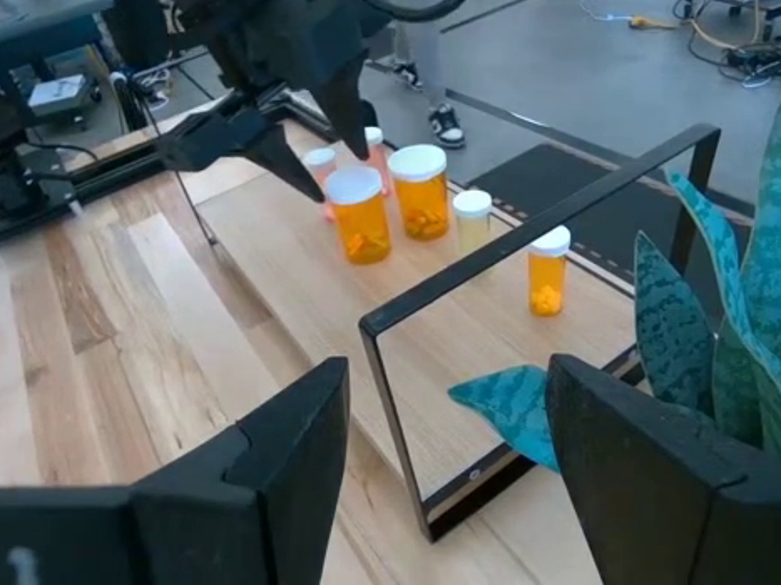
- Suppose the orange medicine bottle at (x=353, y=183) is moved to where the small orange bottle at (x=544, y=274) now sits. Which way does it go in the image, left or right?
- Right.
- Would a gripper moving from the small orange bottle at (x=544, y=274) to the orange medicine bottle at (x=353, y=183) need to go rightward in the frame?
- No.
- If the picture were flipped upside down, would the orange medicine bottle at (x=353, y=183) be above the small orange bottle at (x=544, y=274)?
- No.
